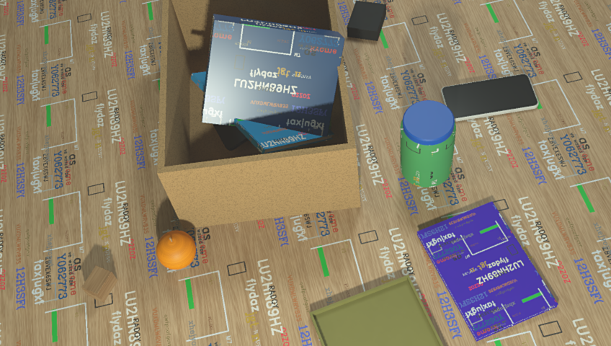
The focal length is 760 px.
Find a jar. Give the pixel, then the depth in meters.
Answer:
(427,143), 1.175 meters

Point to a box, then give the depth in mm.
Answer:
[366, 20], 1467 mm

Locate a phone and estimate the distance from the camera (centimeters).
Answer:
[490, 97], 135.9 centimeters

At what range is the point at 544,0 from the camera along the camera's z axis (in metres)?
1.487

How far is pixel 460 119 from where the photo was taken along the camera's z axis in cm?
134.3

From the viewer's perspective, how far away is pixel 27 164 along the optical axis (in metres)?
1.393

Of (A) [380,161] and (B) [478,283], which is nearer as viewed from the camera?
(B) [478,283]

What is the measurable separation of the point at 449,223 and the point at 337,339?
0.263 meters

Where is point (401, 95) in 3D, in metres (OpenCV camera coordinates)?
(0.176, -0.142, 1.393)

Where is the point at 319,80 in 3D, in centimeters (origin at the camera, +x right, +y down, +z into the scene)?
(2.3, -14.9, 122.6)

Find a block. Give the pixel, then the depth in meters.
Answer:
(99, 283), 1.205 meters

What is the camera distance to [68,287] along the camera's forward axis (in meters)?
1.244

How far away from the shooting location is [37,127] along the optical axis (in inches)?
56.69

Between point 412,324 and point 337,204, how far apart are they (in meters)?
0.234

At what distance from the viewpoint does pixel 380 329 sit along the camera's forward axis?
1147 mm

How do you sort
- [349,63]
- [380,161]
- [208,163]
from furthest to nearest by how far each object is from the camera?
1. [349,63]
2. [380,161]
3. [208,163]

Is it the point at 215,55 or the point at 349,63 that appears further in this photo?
the point at 349,63

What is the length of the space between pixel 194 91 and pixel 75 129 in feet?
0.762

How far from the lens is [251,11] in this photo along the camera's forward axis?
1413 millimetres

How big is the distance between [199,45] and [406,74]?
403 mm

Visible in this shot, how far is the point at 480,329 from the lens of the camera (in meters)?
1.125
